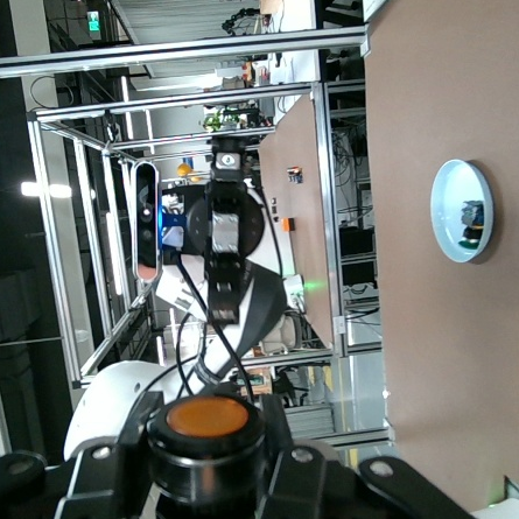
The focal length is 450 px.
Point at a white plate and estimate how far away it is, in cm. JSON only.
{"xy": [460, 183], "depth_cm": 78.9}
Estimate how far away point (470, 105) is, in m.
0.754
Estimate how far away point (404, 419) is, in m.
1.224
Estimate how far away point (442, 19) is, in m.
0.817
